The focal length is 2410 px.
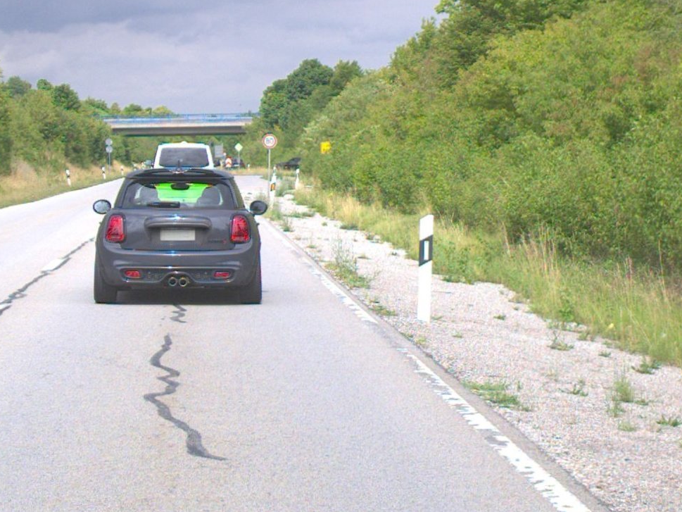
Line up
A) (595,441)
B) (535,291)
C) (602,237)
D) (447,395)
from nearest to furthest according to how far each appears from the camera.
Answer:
1. (595,441)
2. (447,395)
3. (535,291)
4. (602,237)

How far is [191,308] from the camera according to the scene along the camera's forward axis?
24217 mm

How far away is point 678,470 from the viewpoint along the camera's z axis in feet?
40.1

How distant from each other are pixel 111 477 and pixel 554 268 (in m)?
21.6

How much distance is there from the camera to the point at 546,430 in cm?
1375

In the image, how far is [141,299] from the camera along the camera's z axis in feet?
83.8

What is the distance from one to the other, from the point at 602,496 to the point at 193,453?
2.42 metres

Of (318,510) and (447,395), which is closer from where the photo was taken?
(318,510)

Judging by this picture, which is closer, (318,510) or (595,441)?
(318,510)

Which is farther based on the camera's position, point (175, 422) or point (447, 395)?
point (447, 395)

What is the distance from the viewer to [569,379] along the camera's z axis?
1814cm

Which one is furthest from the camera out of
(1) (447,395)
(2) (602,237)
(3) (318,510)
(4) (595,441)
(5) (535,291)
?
(2) (602,237)

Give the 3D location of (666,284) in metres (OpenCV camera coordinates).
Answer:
(3.77, 0.32, 28.12)

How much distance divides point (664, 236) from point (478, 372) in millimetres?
12202

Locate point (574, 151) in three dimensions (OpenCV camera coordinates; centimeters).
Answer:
(371, -165, 3858)

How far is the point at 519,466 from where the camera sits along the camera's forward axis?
12.1 m

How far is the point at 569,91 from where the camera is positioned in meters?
44.3

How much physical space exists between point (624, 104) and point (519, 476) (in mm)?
24869

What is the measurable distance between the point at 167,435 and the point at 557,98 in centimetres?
3132

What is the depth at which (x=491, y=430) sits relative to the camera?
13.6 metres

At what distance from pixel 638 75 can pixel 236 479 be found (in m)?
32.8

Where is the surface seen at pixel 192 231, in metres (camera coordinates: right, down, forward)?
(-1.47, -0.24, 23.84)

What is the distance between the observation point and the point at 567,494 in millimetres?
11070
